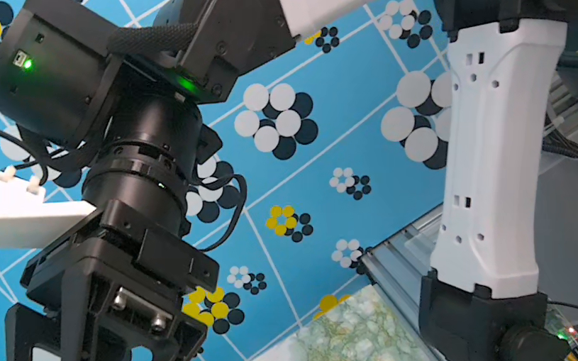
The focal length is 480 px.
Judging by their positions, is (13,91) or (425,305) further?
(425,305)

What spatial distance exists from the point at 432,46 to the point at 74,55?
0.57 m

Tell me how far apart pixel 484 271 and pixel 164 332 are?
0.28 meters

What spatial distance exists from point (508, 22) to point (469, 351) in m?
0.23

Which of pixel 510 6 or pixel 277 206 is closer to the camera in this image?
pixel 510 6

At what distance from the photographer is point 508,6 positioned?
1.214 feet

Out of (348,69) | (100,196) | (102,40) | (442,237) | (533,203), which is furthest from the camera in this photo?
(348,69)

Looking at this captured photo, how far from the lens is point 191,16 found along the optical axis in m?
0.25

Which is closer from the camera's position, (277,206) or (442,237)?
(442,237)

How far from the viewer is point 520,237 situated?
1.305 feet

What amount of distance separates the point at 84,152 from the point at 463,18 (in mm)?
292

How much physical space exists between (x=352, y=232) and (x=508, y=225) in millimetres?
379

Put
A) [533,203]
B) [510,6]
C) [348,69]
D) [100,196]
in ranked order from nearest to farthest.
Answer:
[100,196]
[510,6]
[533,203]
[348,69]

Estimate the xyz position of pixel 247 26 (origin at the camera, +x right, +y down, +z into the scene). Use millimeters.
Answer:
(-25, -77, 260)

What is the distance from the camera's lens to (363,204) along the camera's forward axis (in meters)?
0.75

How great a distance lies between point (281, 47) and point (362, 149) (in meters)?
0.45

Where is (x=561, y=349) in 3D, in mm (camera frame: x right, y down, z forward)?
(190, 117, 402)

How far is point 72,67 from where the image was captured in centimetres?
23.0

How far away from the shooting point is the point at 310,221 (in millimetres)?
740

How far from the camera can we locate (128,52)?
246 millimetres

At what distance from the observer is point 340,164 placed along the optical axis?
2.378 feet

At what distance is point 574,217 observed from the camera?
2.129 ft

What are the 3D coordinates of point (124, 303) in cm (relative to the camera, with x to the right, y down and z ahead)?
(-6.7, 4.6, 18.2)
